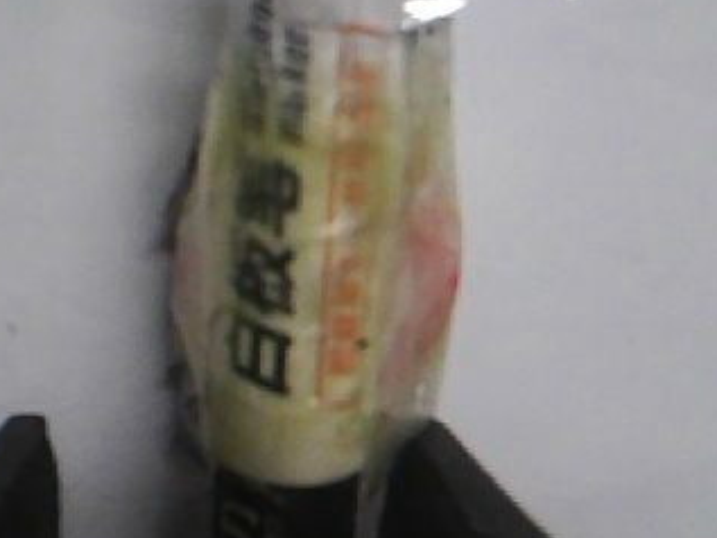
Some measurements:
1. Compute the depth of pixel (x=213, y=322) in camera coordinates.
97 mm
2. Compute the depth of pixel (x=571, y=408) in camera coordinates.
133 mm
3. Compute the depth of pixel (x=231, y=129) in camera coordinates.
91 mm
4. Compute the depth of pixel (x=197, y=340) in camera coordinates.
101 mm
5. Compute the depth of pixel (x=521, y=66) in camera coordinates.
120 mm
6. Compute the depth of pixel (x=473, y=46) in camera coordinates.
118 mm
